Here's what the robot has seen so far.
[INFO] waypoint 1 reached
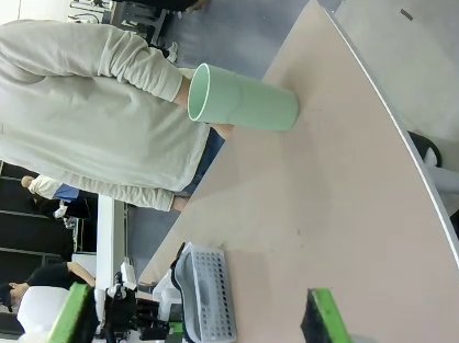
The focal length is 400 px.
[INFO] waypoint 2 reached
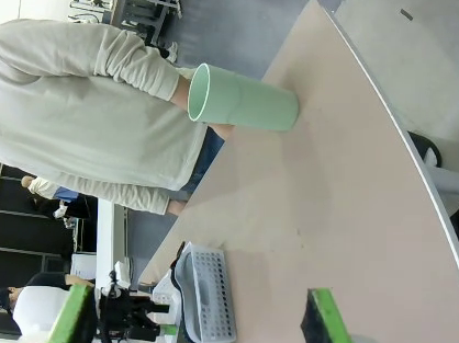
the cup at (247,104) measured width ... 72 mm
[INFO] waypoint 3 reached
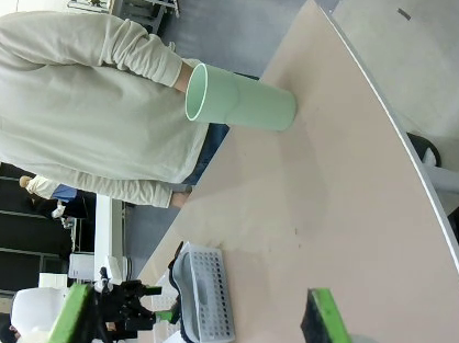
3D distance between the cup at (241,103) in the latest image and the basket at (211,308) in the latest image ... 377 mm
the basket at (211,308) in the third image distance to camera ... 700 mm
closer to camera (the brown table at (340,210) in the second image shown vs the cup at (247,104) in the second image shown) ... the brown table
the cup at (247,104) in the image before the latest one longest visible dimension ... 173 mm
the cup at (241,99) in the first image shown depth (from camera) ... 558 mm
